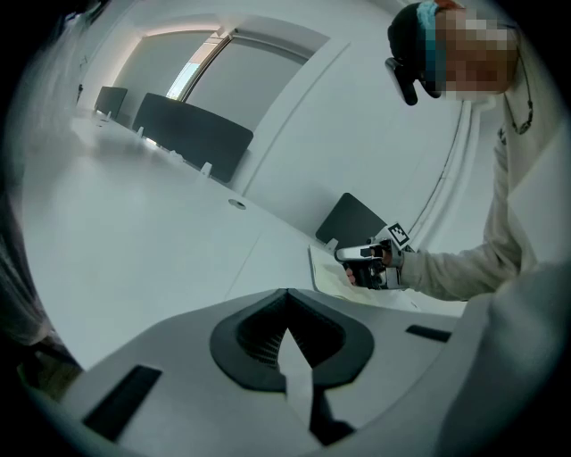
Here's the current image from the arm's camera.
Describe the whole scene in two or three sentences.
A wide-angle view looks past a gripper across a long white table with dark upright panels along it, in a room with white walls and a window. On the right, a person in a light top with something dark worn on their head reaches towards the table with a handheld device that has a black-and-white square marker. A pale, flat, notebook-like item lies on the table by their hand.
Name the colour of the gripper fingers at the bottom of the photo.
Black
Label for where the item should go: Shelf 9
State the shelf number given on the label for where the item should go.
Shelf 9
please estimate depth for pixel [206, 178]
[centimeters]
51.3 cm
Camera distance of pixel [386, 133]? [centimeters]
53.3 cm
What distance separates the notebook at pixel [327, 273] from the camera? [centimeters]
39.9 cm
